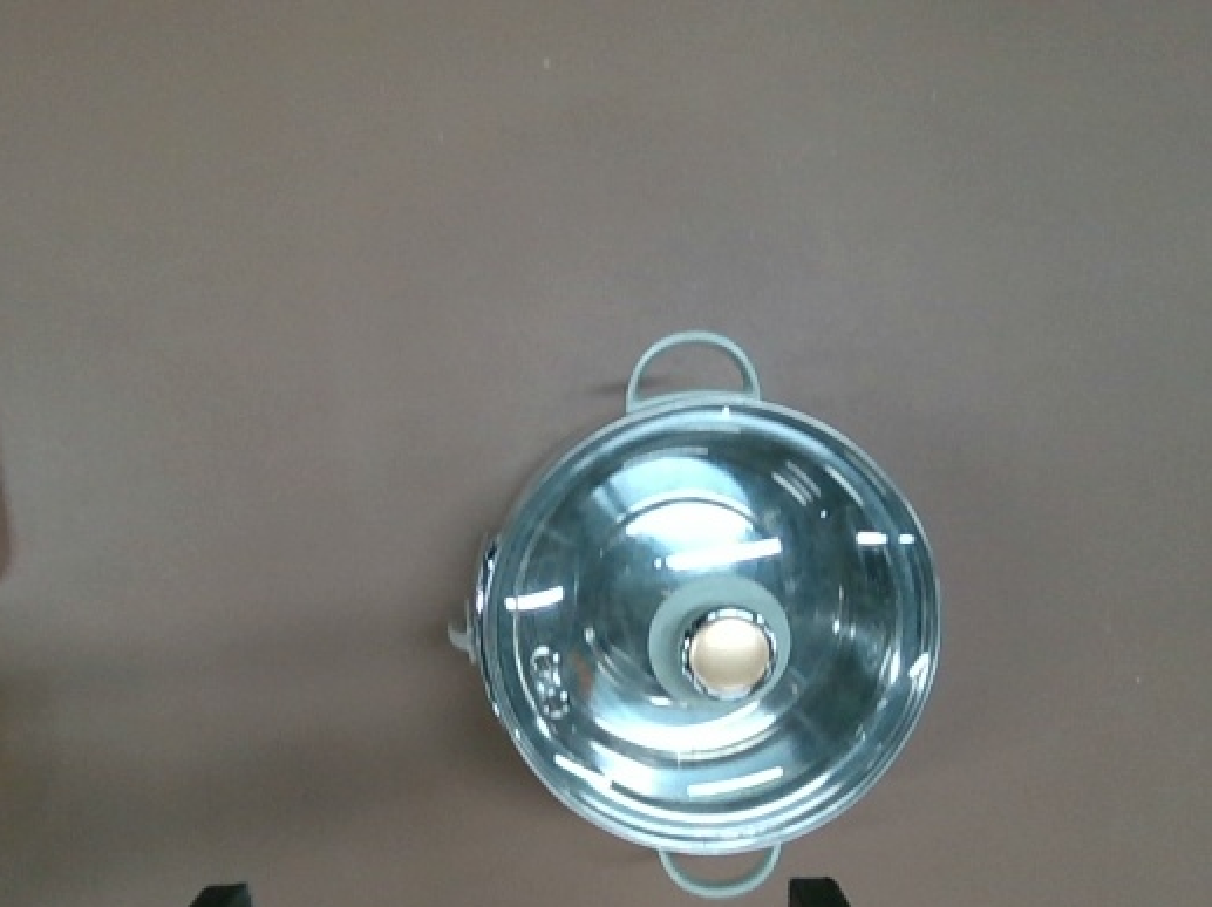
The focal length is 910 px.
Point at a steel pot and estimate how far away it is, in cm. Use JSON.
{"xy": [704, 631], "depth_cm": 42.5}
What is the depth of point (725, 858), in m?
0.618
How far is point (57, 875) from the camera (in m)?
0.623
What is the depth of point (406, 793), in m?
0.619
